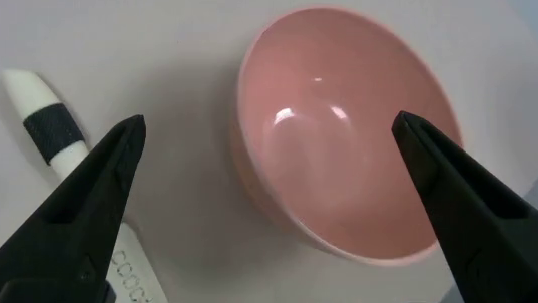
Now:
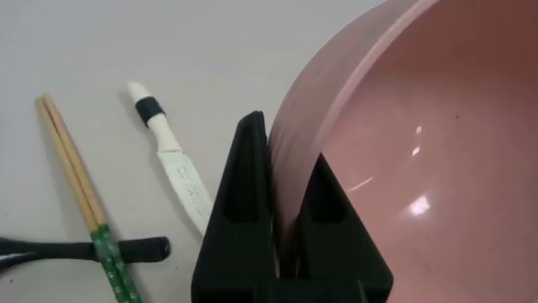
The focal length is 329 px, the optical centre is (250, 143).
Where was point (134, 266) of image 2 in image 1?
out of view
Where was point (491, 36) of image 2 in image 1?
out of view
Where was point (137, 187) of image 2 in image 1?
hidden
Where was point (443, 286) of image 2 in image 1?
out of view
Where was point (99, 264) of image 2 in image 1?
out of view
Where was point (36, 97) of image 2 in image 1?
out of view
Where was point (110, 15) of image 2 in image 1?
out of view
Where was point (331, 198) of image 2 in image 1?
on the gripper
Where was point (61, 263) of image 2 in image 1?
out of view
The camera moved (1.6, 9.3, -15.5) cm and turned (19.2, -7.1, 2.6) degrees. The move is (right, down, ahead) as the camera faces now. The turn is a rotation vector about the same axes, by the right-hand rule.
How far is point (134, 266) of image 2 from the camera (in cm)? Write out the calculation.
Match in image 1: out of view, so can't triangulate
Depth by eye ≈ 25.7 cm
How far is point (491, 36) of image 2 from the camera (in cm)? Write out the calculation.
Match in image 1: out of view, so can't triangulate
Depth by eye ≈ 12.5 cm
